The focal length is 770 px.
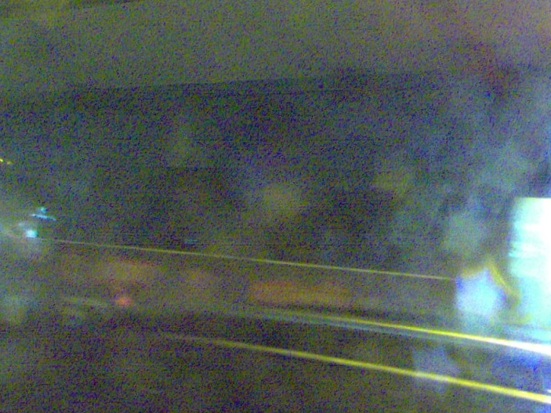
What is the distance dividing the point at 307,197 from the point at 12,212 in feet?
15.5

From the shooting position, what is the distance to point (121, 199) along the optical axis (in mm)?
12730

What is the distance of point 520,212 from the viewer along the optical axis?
21.6 ft

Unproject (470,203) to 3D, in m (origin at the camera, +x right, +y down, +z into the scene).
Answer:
(1.71, -0.02, 6.81)

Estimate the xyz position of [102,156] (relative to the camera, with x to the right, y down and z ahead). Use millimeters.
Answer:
(-2082, -558, 9482)

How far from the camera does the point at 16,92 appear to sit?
10.4 metres

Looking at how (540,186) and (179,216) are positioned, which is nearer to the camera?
(540,186)

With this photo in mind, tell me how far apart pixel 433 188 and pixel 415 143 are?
1.55ft

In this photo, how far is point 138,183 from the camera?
42.8ft

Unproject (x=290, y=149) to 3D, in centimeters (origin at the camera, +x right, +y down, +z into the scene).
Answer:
(16, -55, 804)

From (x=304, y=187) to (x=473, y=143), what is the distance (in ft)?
5.81

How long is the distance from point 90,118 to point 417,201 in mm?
4451

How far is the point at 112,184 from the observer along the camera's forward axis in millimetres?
12494

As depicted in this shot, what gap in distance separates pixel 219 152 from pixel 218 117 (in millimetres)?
402

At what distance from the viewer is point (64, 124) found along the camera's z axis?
390 inches

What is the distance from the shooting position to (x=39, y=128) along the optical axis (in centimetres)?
1019

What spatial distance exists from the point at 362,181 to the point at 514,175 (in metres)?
1.49

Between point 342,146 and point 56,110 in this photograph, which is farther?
point 56,110

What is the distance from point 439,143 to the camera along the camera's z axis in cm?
717

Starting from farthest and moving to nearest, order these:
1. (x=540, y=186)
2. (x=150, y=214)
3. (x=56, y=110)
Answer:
(x=150, y=214) → (x=56, y=110) → (x=540, y=186)

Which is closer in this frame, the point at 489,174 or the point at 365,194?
the point at 489,174

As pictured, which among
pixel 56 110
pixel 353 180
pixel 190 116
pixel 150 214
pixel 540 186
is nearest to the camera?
pixel 540 186

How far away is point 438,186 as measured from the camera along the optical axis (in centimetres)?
704
